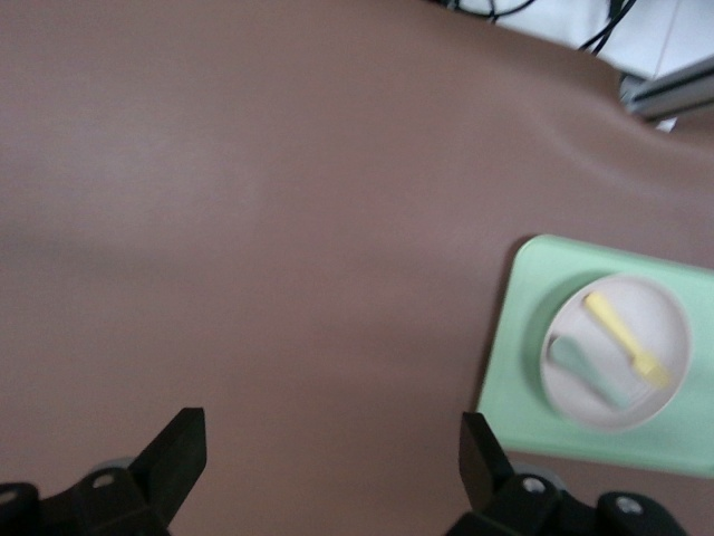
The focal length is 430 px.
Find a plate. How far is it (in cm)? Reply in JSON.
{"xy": [645, 306], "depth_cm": 53.6}
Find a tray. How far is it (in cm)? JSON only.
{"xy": [553, 265], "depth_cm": 52.2}
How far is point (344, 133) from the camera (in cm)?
48.1
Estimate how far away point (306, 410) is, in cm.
51.0
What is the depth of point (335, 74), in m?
0.47
